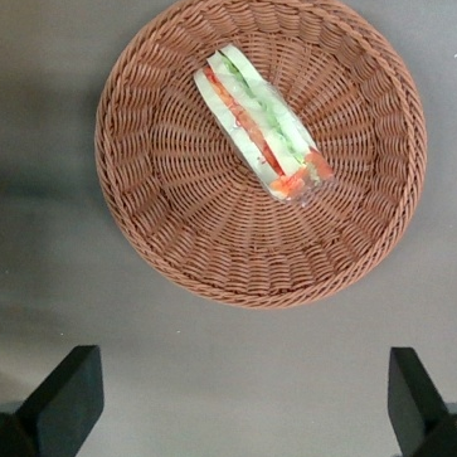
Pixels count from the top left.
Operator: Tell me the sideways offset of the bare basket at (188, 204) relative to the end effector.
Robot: 84 millimeters left
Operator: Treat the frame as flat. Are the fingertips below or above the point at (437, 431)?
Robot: above
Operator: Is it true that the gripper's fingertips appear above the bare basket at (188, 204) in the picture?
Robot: no
